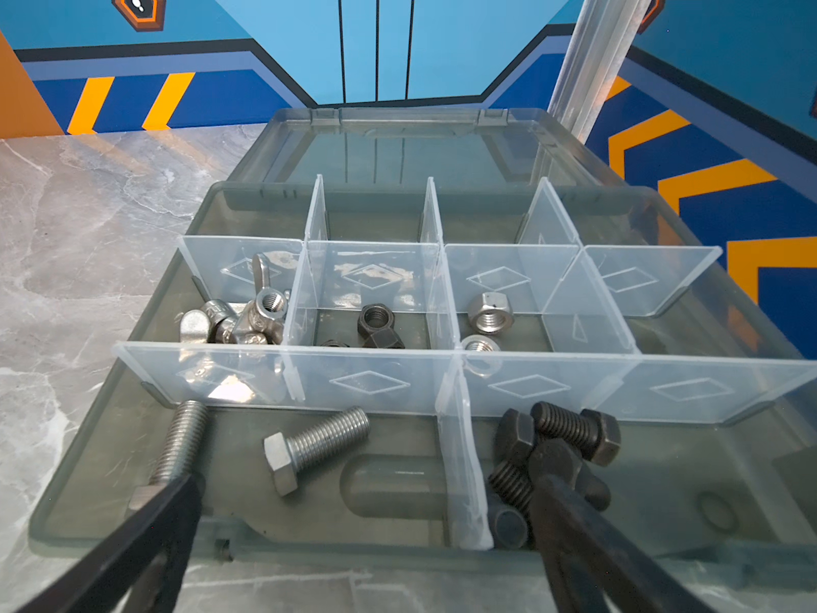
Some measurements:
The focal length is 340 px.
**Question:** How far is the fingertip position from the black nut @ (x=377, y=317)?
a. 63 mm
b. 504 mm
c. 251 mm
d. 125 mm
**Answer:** d. 125 mm

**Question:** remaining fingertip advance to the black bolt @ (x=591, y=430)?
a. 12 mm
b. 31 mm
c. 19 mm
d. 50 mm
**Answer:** d. 50 mm

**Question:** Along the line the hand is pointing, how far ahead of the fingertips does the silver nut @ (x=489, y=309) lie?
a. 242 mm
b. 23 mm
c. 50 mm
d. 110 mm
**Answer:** d. 110 mm

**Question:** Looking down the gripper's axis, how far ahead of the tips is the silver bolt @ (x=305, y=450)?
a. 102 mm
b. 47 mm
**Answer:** b. 47 mm

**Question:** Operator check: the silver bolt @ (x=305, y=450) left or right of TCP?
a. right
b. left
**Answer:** b. left

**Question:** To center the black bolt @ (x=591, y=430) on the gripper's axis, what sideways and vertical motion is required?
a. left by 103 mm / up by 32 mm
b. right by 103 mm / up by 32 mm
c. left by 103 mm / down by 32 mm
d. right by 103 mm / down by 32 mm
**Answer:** d. right by 103 mm / down by 32 mm

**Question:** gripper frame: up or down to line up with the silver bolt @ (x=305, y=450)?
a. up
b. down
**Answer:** b. down

